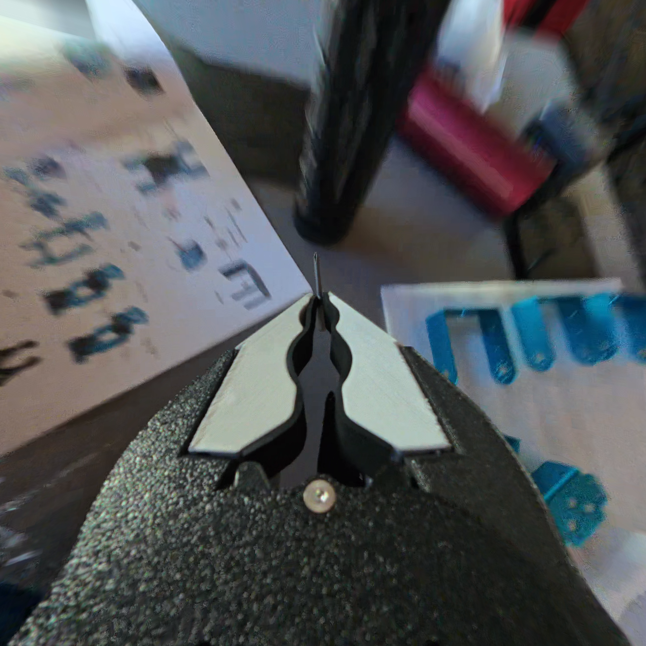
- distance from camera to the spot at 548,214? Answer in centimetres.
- Around 31.1 centimetres
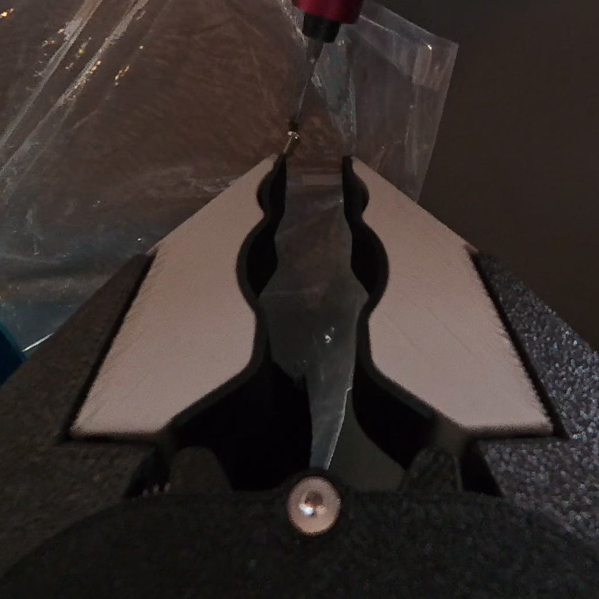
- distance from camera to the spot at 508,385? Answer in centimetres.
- Around 7.2 centimetres
